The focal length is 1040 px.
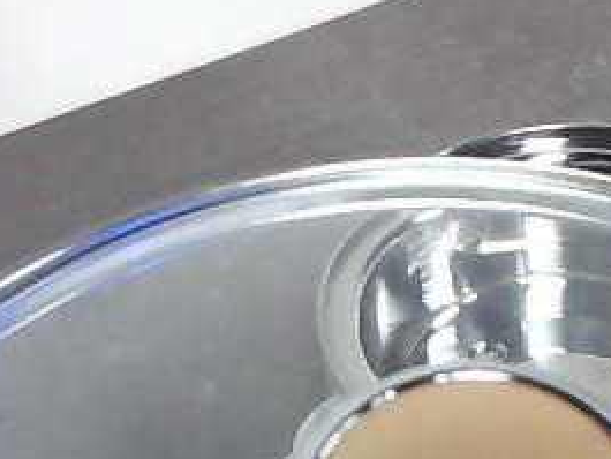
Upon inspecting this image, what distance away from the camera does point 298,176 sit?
0.643 feet

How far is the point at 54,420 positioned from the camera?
190mm

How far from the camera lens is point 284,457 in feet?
0.66

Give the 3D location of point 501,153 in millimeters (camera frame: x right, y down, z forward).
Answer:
(102, -41, 545)

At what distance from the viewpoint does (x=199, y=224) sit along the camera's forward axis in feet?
0.63

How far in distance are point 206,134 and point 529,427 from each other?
756 mm

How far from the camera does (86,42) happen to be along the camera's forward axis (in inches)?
34.78

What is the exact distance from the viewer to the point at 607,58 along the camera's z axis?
0.83 meters

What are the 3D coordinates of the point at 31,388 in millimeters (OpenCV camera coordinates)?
(-46, 27, 187)

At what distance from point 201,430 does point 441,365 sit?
3.68 inches

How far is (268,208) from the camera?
0.19 meters

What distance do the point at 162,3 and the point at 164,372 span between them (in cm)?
73.0

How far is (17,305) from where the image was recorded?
18.5 centimetres

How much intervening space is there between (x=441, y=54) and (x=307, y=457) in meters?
0.80

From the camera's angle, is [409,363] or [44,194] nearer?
[409,363]

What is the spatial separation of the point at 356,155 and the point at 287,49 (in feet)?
0.56

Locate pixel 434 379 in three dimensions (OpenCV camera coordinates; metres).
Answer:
(0.014, 0.016, 0.112)

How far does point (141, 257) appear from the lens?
0.19m

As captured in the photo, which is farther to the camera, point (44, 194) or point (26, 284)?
point (44, 194)

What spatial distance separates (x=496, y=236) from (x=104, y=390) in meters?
0.08
